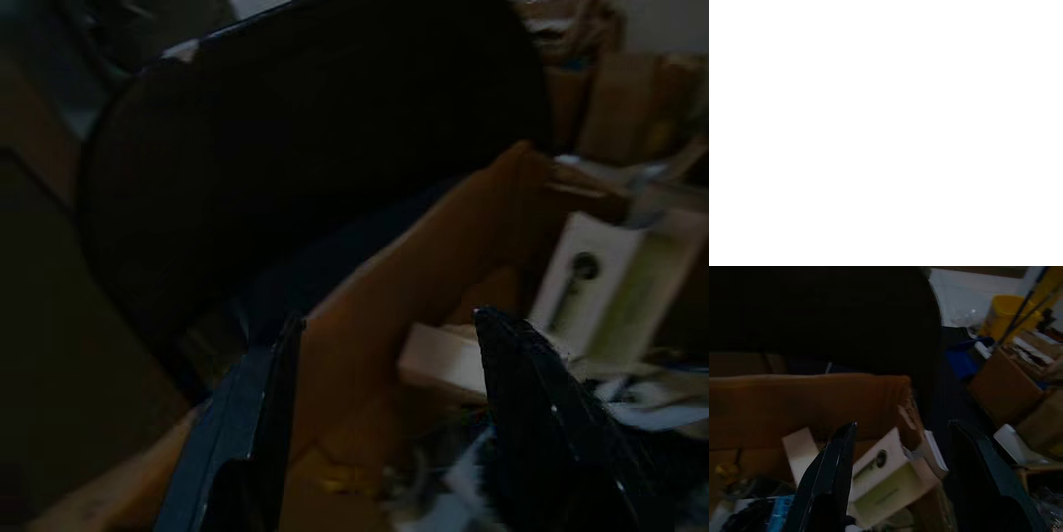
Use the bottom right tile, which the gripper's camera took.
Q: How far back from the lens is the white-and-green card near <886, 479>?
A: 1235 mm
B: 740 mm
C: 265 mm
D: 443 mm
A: C
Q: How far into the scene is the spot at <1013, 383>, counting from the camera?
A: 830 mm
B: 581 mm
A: A
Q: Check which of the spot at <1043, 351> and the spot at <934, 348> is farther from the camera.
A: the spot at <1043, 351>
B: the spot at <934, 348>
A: A
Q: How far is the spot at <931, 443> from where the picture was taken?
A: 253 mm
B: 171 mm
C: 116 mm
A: A
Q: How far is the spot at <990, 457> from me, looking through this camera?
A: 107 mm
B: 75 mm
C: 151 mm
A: B
